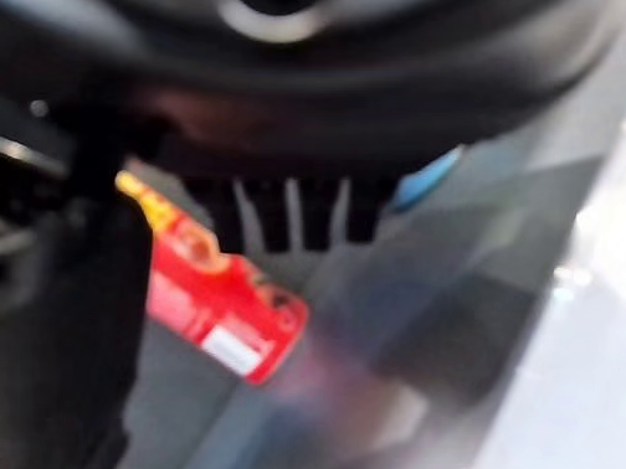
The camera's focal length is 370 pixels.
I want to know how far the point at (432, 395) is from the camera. Maybe 4.8 in.
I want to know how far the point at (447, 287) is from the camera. Maybe 5.8 in.
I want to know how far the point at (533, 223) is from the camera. Maybe 5.1 in.
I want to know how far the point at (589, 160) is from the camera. Maybe 5.0 in.
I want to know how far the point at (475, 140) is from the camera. Maybe 2.6 in.
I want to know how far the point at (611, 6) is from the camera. Maybe 2.1 in.
